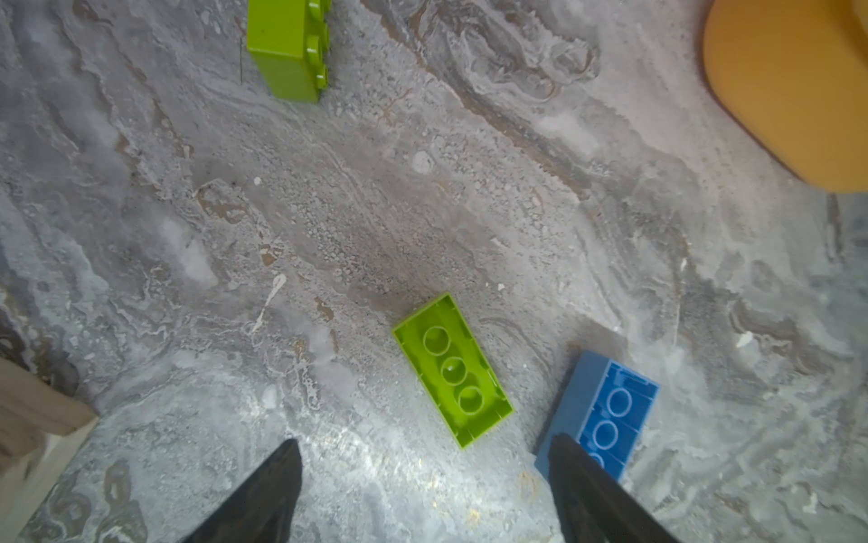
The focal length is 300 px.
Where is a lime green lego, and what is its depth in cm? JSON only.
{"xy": [438, 344], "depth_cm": 14.2}
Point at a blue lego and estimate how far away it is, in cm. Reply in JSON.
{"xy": [607, 400], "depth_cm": 14.5}
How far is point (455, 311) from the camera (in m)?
0.14
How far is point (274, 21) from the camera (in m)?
0.11
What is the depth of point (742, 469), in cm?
18.6
